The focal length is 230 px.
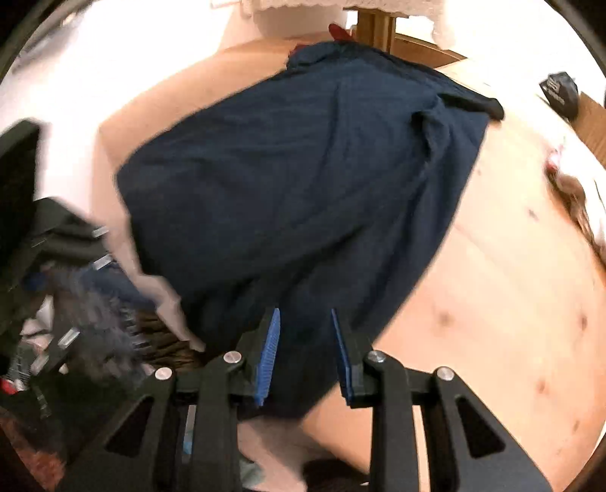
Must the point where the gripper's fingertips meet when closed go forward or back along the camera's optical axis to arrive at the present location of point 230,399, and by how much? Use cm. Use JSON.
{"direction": "back", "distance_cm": 7.1}

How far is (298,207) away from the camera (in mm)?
185

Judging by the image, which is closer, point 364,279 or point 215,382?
point 215,382

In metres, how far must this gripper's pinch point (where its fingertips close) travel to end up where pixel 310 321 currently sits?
0.016

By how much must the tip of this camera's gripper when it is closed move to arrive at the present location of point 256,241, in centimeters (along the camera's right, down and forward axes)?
(-3.6, -4.4, 4.2)

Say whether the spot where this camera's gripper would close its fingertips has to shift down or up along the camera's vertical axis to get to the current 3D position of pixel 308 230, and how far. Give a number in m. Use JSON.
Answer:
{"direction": "up", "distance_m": 0.052}

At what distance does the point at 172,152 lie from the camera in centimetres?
23.0

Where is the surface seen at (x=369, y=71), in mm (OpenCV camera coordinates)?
(124, -337, 326)

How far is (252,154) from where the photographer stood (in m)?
0.219

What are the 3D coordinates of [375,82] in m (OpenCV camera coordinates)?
(0.122, -0.283, 0.300)

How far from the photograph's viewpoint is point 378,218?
0.579 ft

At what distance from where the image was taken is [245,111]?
26.5cm

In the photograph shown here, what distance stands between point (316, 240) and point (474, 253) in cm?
13.8

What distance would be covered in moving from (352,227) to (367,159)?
0.084m

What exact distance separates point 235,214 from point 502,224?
0.844ft

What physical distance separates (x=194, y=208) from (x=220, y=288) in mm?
78

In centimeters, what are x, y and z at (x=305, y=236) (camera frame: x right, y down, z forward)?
(0.2, -1.1, 17.0)

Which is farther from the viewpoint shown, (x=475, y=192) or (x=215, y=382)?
(x=475, y=192)

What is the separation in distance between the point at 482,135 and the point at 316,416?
1.292 ft

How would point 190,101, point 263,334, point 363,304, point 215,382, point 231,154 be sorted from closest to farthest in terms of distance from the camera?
point 215,382 < point 263,334 < point 363,304 < point 231,154 < point 190,101

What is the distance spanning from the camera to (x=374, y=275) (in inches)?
6.18

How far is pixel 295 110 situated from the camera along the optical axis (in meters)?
0.259

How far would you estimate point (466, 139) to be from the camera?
0.735 ft

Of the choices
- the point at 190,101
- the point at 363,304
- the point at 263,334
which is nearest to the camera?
the point at 263,334

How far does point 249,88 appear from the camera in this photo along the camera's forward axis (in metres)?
0.301

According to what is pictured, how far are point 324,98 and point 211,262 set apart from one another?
10.42 inches

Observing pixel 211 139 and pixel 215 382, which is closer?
pixel 215 382
